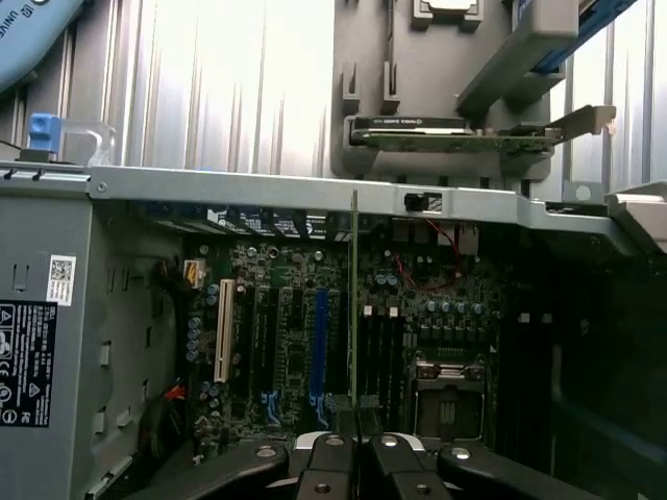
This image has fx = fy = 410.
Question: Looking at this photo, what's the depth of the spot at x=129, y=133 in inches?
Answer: 14.8 inches.

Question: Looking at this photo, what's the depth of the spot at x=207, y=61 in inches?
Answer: 15.1 inches.

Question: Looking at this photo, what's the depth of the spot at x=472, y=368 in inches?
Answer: 14.0 inches.

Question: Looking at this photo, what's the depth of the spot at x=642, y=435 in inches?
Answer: 10.3 inches.

